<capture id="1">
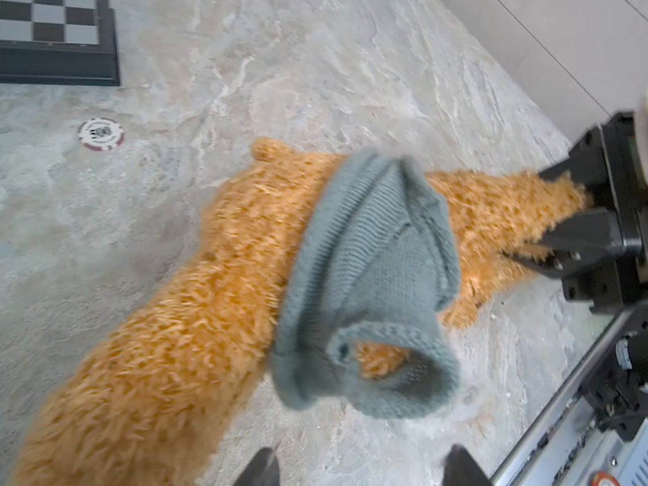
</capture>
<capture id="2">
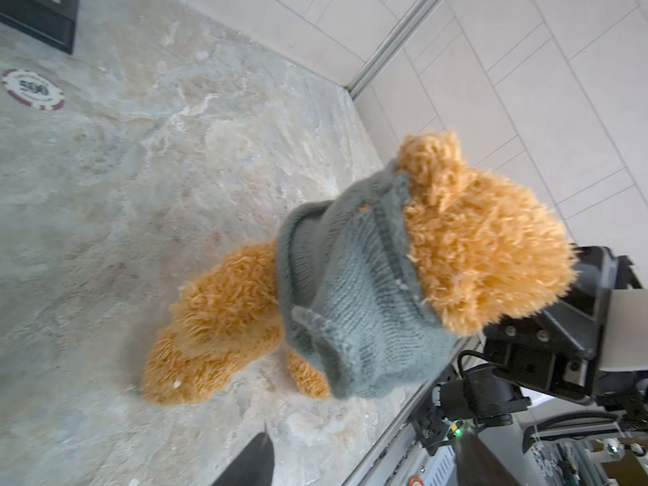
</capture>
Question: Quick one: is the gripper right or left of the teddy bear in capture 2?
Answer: left

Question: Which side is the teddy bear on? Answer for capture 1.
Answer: left

